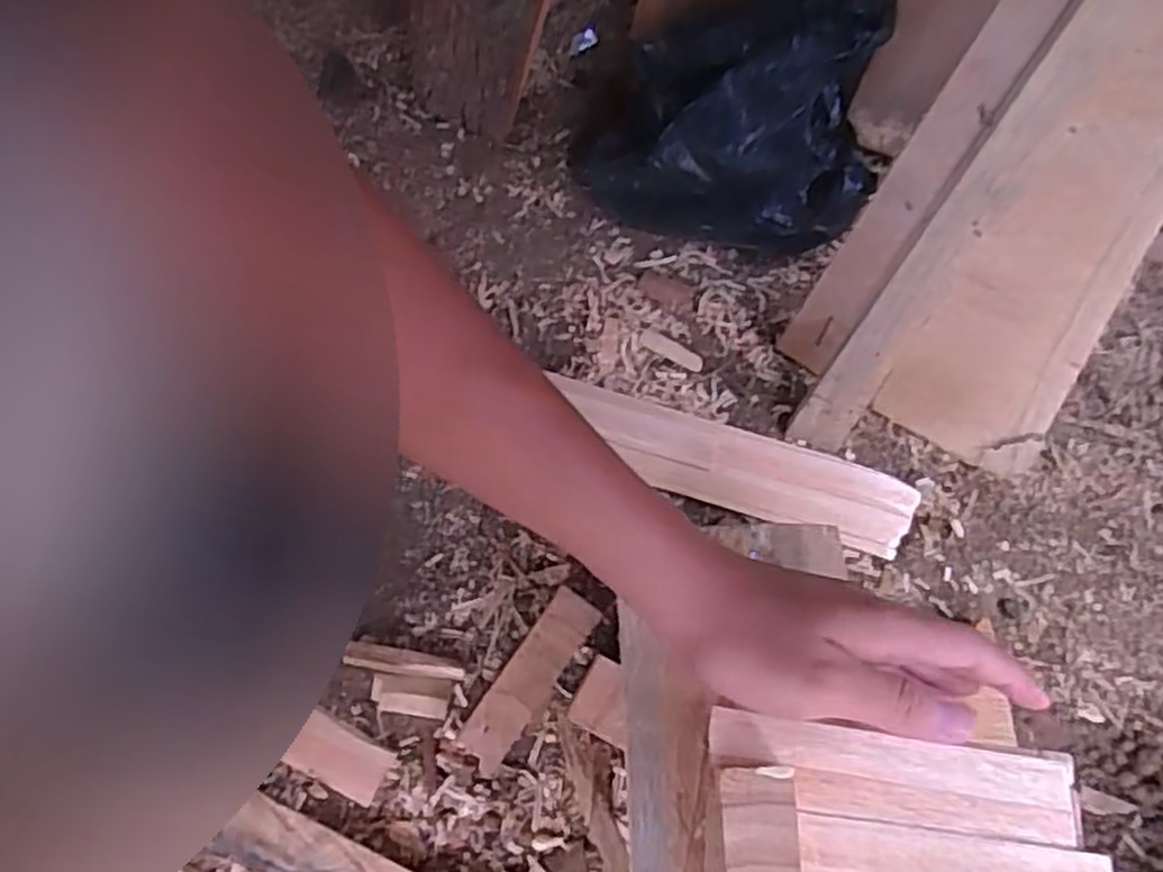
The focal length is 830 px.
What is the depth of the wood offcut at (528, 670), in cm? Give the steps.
Opposite edges: (587, 601), (475, 760)
Physical size ~ 11.7 cm
Size in the image = sqrt((587 - 475)**2 + (760 - 601)**2) = 194 px
Distance = focal length * physical size / size in the image = 830 * 11.7 / 194 = 50.1 cm
